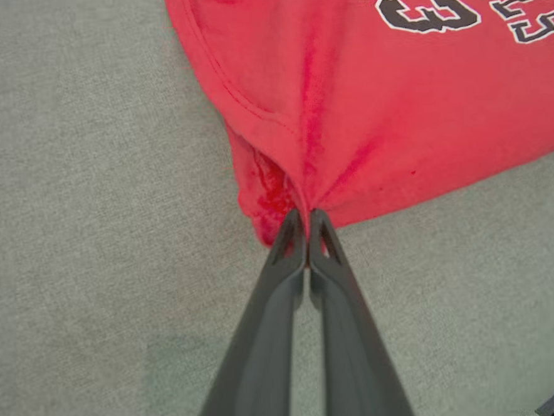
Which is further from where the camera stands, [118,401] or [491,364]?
[491,364]

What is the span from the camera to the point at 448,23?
218 mm

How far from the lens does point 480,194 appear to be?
222 millimetres

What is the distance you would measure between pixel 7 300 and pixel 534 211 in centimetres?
37.3

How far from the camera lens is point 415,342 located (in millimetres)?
204

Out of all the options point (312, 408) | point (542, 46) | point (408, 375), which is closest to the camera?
point (312, 408)

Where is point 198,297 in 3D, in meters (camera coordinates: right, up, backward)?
(-0.049, -0.056, -0.195)

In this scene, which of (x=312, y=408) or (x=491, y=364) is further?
(x=491, y=364)

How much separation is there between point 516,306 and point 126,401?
0.893ft

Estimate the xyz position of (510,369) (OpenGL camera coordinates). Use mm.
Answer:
(172, -119, -210)

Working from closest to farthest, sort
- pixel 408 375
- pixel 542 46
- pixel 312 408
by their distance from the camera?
pixel 312 408 < pixel 408 375 < pixel 542 46

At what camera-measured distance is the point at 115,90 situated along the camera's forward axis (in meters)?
0.220

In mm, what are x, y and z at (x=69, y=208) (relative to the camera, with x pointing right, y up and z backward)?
(-132, 0, -201)

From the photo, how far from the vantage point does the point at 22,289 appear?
0.192 m

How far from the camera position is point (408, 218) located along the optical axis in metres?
0.214

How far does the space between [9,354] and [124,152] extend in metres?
0.139

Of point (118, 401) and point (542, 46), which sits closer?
point (118, 401)

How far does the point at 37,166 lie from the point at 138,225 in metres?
0.079

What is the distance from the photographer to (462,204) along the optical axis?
219mm

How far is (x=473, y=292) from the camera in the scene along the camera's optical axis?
0.694 ft

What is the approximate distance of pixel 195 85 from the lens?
22.3 cm

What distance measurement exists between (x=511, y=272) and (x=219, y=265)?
8.40 inches

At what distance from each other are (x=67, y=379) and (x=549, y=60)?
1.318ft
